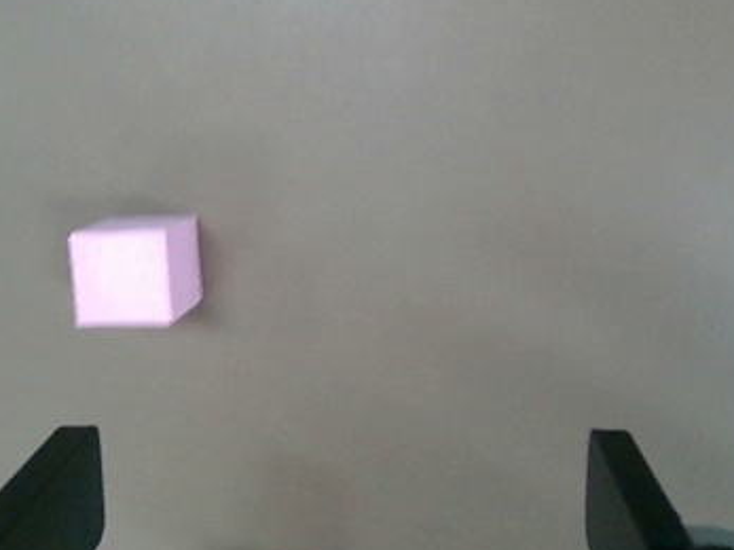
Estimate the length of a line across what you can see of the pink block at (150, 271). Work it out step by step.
True span ≈ 7.9 cm
Edge pixels: (72, 276), (199, 269)
Span in the image = √((199 - 72)² + (276 - 269)²) = 127 px
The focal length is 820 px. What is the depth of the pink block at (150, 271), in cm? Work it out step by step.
Depth = focal length · true span / span in the image = 820 · 7.9 / 127 = 51.0 cm
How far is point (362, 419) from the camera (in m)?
0.57
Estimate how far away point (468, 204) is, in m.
0.55
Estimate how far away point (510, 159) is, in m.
0.54
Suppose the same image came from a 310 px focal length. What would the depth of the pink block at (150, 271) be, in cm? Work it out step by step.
Depth = focal length · true span / span in the image = 310 · 7.9 / 127 = 19.3 cm
